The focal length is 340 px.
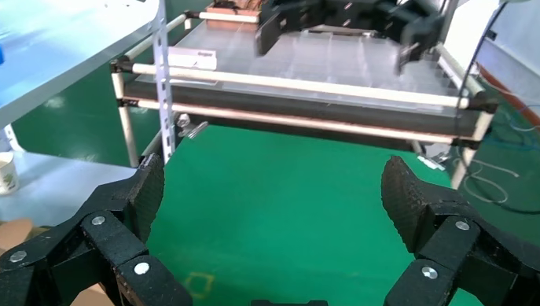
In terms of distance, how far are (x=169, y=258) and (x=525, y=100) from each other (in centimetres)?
293.8

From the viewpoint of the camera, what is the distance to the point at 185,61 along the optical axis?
100.9 cm

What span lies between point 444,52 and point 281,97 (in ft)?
2.176

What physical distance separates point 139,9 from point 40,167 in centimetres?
48.6

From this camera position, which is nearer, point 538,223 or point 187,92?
point 187,92

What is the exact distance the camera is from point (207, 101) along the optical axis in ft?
3.268

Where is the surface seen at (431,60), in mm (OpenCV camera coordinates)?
(590, -338, 1267)

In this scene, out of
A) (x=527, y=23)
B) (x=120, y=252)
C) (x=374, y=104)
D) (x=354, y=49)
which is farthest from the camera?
(x=527, y=23)

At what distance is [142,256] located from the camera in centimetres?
9.0

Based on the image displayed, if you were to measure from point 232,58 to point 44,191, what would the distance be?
67.4 centimetres

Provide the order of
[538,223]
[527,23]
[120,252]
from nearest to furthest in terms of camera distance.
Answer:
[120,252] → [538,223] → [527,23]

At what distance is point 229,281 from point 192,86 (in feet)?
2.208

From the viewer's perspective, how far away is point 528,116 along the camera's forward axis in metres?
2.514

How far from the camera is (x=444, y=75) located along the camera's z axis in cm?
115.9

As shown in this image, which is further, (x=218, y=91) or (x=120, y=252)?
(x=218, y=91)

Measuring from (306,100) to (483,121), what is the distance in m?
0.466

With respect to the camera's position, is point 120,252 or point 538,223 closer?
point 120,252

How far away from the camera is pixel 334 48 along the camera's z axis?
1.310m

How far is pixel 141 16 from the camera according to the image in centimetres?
59.7

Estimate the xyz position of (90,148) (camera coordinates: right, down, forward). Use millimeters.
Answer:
(-1073, -28, 1988)

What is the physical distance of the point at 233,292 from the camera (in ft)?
1.567

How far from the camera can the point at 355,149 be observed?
775mm

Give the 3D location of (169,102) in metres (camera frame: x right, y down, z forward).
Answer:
(-0.217, -0.108, 0.725)
